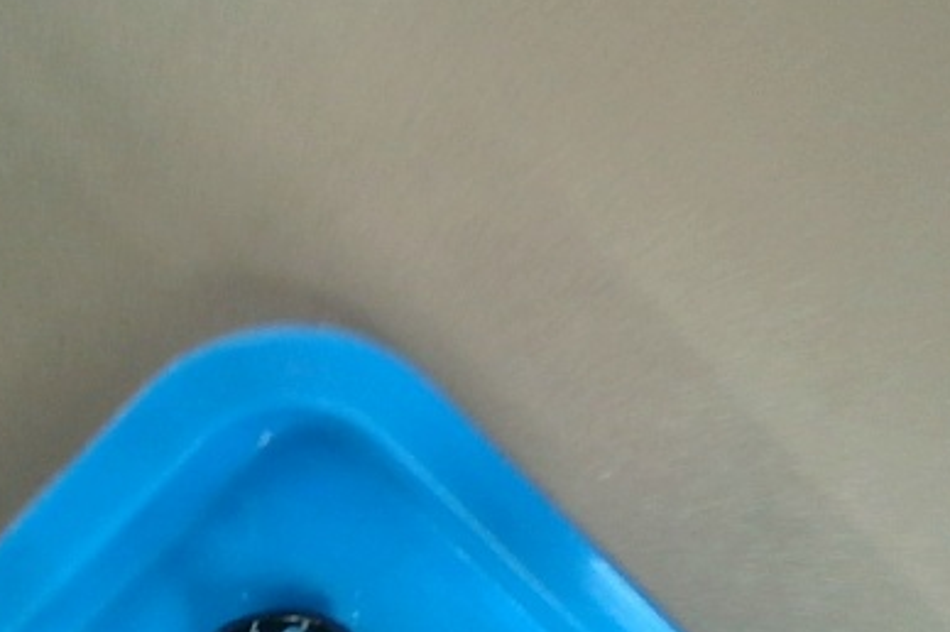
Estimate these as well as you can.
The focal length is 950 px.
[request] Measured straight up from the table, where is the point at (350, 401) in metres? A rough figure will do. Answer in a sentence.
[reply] The point at (350, 401) is 0.03 m above the table.
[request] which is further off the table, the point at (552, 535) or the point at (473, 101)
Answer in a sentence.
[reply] Of the point at (552, 535) and the point at (473, 101), the point at (552, 535) is higher.
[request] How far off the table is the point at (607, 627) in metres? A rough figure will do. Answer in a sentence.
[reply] Measured up from the table, the point at (607, 627) is at 0.03 m.
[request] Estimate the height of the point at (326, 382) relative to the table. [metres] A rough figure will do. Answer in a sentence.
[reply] Relative to the table, the height of the point at (326, 382) is 0.03 m.
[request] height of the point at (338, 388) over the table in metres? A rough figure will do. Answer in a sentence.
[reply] Relative to the table, the height of the point at (338, 388) is 0.03 m.
